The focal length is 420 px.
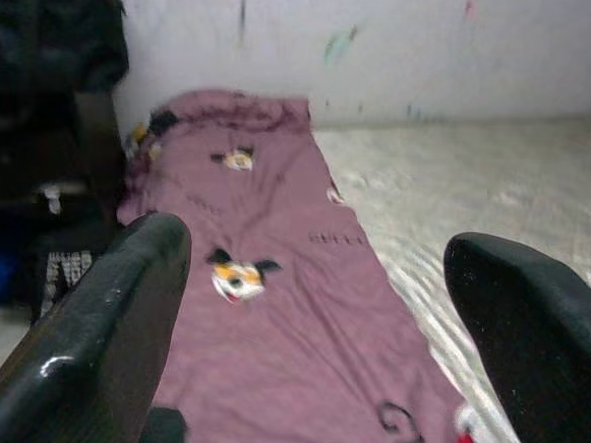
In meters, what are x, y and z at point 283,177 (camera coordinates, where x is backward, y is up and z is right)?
(-1.037, 0.111, -0.032)

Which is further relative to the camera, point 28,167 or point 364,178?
point 364,178

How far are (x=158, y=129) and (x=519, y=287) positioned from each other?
1277 millimetres

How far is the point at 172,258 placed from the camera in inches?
3.52

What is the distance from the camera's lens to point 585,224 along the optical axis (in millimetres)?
950

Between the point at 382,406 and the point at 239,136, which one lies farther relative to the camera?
the point at 239,136

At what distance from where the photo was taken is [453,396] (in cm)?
53.5

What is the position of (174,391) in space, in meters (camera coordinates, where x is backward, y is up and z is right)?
(-0.540, -0.222, -0.158)

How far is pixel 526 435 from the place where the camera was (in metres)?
0.07

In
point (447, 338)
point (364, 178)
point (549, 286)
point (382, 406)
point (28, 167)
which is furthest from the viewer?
point (364, 178)

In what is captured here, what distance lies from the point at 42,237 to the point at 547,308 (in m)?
1.11

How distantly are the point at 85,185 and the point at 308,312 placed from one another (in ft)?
2.22

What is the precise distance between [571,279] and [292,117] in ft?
4.12

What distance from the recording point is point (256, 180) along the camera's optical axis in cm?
102.3

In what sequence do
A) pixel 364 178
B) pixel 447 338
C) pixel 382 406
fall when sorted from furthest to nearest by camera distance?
pixel 364 178 → pixel 447 338 → pixel 382 406

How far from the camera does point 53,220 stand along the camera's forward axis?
1020mm

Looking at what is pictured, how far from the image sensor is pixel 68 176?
976 mm

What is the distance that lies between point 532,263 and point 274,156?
1075mm

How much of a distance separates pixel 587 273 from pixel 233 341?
682 mm

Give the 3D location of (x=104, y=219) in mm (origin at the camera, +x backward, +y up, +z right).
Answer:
(-1056, 4, -490)

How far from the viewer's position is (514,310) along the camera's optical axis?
76 mm

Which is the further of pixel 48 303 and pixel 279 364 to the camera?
pixel 48 303

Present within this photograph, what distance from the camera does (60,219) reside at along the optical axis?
3.361ft
